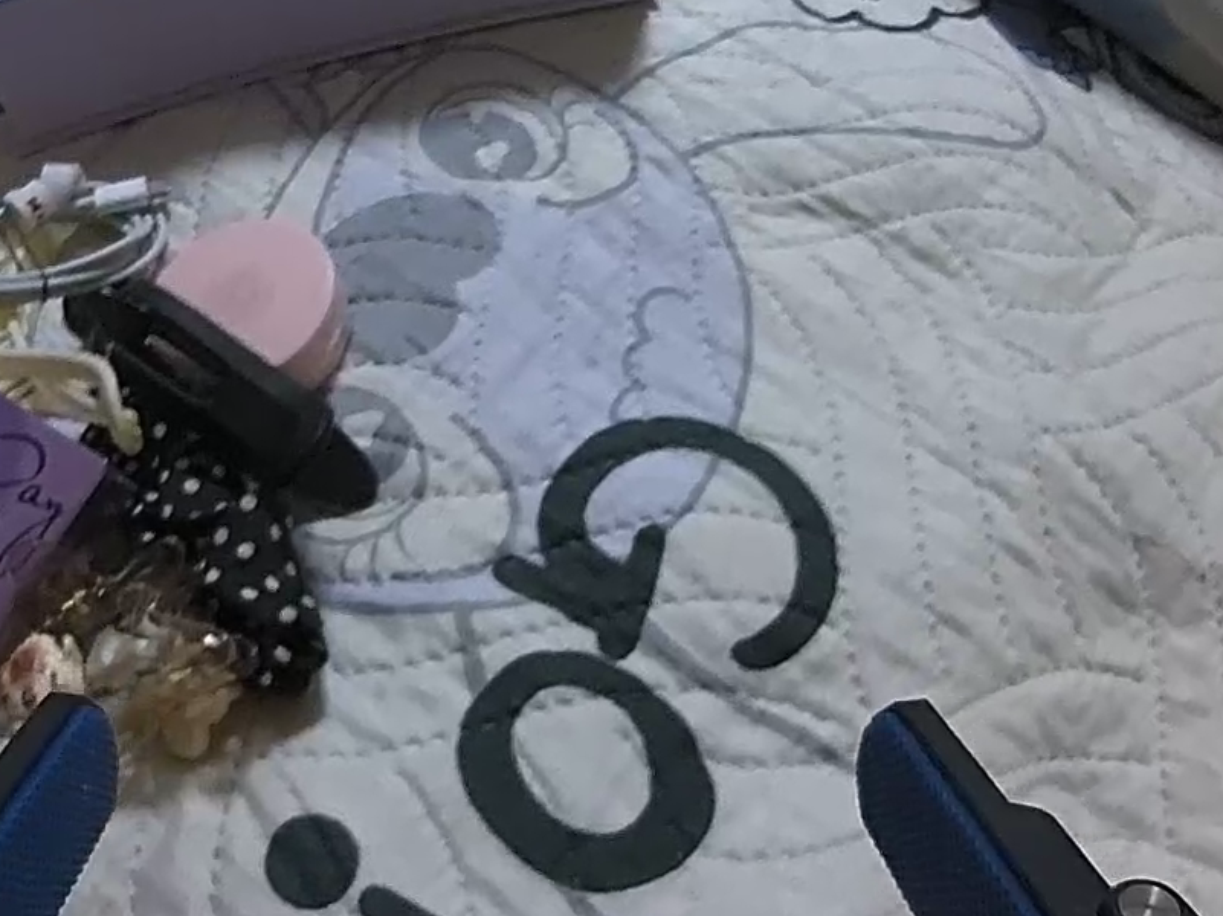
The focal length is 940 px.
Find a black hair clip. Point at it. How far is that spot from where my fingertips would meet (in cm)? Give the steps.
Where the fingertips would meet: pixel (496, 692), depth ≈ 12.9 cm
Black hair clip: pixel (187, 371), depth ≈ 20.7 cm
Ahead = object depth - fingertip depth = 20.7 - 12.9 = 7.8 cm
Right of the fingertips ≈ -7.0 cm
Down from the fingertips ≈ -5.1 cm
Straight-line distance = √(ahead² + right² + down²) = √(7.8² + (-7.0)² + (-5.1)²) = 11.7 cm
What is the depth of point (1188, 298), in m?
0.234
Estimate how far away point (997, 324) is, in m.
0.234
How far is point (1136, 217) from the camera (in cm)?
25.3
